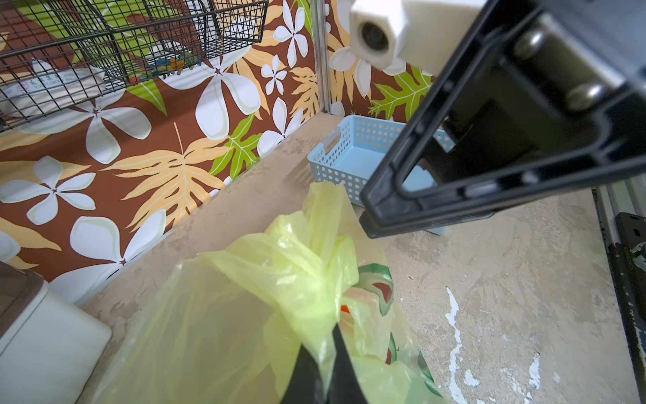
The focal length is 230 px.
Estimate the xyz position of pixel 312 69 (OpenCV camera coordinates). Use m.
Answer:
(-0.029, -0.407, 0.756)

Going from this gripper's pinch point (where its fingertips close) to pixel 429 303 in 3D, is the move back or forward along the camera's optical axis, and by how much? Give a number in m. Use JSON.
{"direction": "forward", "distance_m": 0.234}

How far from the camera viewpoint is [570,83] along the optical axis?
0.067 metres

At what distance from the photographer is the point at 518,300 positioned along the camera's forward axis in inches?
12.61

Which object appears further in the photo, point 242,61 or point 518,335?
point 242,61

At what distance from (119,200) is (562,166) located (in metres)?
0.563

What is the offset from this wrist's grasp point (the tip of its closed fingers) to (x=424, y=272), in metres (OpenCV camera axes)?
(0.165, 0.058, 0.267)

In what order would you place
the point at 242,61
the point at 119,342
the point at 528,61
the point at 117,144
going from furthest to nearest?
1. the point at 242,61
2. the point at 117,144
3. the point at 119,342
4. the point at 528,61

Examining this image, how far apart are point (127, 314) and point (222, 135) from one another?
0.378 m

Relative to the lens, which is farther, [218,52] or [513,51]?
[218,52]

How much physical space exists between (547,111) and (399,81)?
2.276 feet

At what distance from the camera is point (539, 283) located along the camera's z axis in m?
0.334

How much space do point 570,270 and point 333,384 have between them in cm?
47.2

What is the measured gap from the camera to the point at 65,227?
14.41 inches

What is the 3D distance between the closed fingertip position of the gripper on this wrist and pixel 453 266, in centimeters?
34.8

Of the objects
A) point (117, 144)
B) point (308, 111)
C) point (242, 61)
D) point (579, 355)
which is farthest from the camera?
point (308, 111)

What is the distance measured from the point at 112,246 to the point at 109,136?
19.5 cm

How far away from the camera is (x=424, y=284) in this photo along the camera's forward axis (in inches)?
13.74

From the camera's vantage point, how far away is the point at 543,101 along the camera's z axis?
0.235 feet

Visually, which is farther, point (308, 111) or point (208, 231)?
point (308, 111)

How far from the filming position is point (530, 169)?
2.59 inches

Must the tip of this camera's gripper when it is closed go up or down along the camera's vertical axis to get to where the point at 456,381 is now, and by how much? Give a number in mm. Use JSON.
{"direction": "down", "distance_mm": 150}

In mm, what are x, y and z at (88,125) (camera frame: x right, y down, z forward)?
(-365, -109, 353)

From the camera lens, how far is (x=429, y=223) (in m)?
0.079

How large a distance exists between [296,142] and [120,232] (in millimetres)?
454

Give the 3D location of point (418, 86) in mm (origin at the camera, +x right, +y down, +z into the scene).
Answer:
(280, -307, 653)

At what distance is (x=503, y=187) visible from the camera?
0.226ft
